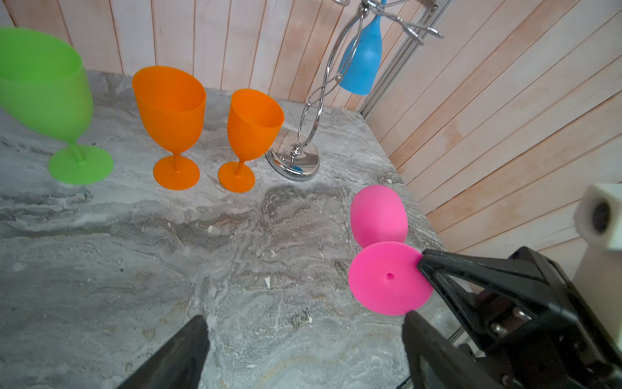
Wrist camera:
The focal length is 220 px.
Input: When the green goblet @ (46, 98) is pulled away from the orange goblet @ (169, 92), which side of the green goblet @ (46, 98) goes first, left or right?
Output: left
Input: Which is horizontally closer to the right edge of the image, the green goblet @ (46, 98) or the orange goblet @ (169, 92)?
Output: the orange goblet
